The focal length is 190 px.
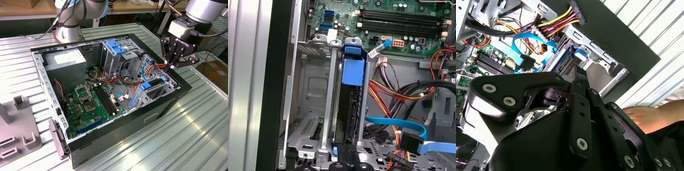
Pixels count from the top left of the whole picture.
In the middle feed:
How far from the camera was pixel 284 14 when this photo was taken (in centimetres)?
17.9

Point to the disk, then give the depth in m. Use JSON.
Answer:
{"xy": [348, 113], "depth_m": 0.206}

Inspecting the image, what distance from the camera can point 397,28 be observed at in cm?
32.9

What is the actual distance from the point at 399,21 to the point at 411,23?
0.069 ft

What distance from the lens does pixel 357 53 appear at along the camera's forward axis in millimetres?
193

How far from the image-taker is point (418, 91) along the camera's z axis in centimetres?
31.7

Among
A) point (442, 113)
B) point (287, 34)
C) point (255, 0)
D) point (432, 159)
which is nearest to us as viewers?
point (287, 34)

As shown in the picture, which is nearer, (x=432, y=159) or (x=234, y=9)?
(x=432, y=159)

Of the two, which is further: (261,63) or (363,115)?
(261,63)

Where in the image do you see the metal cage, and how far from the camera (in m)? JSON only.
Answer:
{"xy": [310, 86], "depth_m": 0.353}

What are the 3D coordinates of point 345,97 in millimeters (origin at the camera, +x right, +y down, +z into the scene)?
(4, 13, 205)

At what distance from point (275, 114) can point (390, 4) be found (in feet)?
0.878

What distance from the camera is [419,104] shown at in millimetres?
359

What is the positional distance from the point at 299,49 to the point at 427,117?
25.7 cm

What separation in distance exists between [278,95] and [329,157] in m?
0.085

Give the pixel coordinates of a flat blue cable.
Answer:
(398, 121)

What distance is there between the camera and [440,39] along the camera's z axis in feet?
1.104

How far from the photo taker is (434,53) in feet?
1.097

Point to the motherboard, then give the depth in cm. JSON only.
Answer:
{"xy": [396, 12], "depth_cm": 32.5}

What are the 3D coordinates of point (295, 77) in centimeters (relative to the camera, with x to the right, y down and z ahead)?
(-7.8, -1.3, 32.0)

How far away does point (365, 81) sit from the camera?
210mm
